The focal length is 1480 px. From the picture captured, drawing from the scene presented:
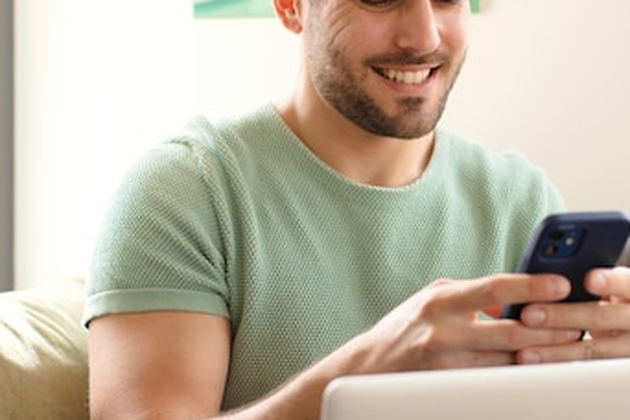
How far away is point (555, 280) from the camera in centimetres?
122

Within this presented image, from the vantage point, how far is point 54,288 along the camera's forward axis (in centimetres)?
200

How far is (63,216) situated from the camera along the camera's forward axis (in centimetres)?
285

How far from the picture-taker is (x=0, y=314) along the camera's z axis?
1.82 metres

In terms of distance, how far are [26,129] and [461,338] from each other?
1776 mm

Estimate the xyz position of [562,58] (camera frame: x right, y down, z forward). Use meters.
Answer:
(0.43, -0.26, 2.52)

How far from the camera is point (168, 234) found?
63.9 inches

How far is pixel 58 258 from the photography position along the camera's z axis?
9.41 feet

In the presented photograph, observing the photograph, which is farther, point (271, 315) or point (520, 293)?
point (271, 315)

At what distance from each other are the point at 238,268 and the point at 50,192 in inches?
49.4

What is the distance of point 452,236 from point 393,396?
2.59ft

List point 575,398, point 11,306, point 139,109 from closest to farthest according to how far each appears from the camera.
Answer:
1. point 575,398
2. point 11,306
3. point 139,109

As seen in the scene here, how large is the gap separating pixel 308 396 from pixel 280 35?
4.69 ft

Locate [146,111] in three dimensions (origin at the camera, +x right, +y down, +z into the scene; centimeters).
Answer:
(-32, -18, 278)

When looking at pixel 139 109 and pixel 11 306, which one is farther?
pixel 139 109

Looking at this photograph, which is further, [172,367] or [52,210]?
[52,210]

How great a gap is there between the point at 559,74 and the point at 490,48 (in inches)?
5.1

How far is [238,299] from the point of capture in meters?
1.67

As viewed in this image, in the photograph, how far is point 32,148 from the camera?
2.87 m

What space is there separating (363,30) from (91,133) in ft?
3.87

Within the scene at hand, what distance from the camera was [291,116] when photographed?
184 cm

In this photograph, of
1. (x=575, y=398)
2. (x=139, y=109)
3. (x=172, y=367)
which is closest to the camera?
(x=575, y=398)

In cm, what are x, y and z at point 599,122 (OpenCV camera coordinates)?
(49, -15, 251)
